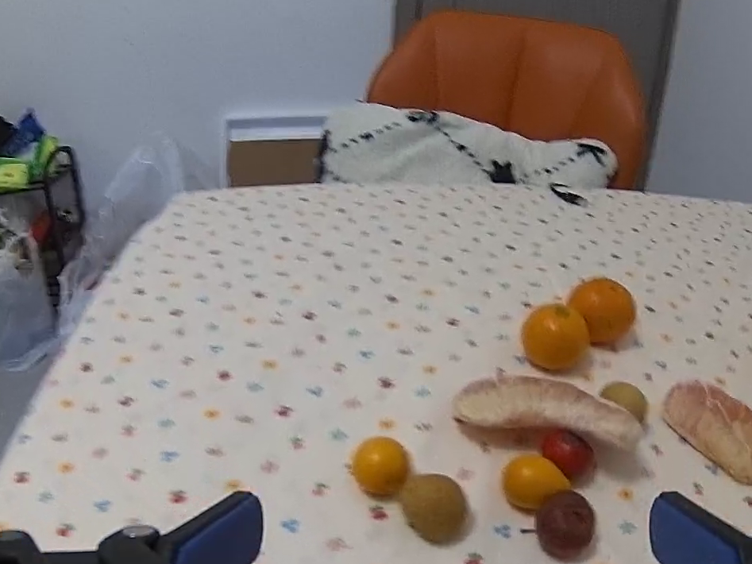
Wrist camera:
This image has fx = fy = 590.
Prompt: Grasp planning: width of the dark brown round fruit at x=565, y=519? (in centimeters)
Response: 2.7 cm

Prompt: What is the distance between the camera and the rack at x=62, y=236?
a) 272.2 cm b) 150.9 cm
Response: b

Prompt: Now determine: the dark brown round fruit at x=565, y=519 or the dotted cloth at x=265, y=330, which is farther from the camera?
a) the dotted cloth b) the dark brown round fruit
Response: a

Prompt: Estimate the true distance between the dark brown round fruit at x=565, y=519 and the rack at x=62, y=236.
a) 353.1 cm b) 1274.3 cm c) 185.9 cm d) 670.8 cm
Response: c

